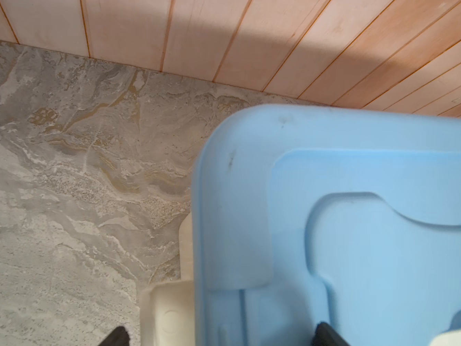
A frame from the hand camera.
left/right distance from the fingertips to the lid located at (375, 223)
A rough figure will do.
Right 0.08 metres
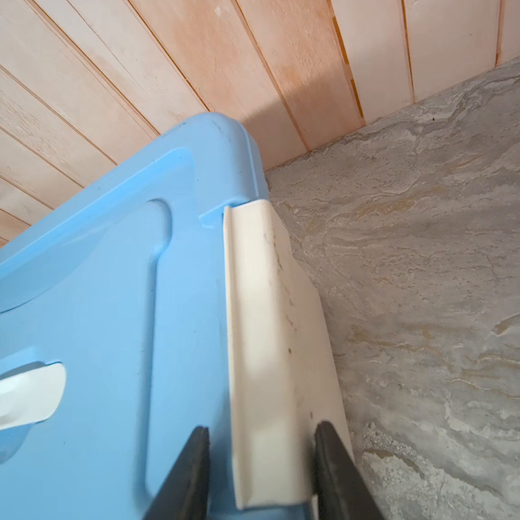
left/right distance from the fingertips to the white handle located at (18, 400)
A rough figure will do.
Left 0.12 metres
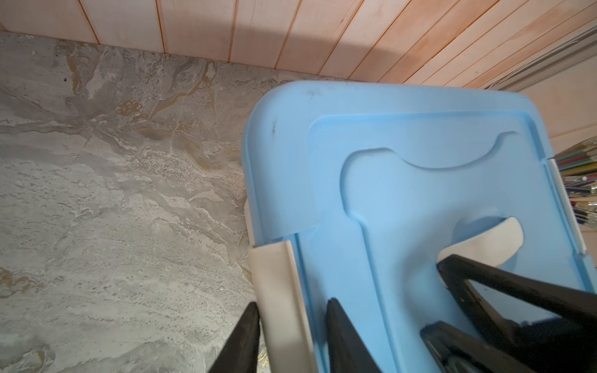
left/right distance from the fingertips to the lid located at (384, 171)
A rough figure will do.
Right 0.06 metres
